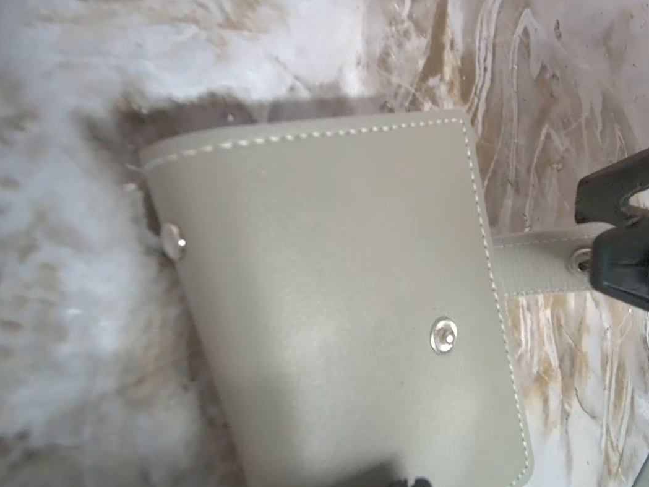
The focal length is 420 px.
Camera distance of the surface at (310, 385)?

~3.3 in

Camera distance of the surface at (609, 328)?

~6.9 in

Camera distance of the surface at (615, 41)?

~8.7 in

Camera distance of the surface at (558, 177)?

~6.7 in

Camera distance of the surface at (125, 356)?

~3.5 in

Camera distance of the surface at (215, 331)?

~3.2 in

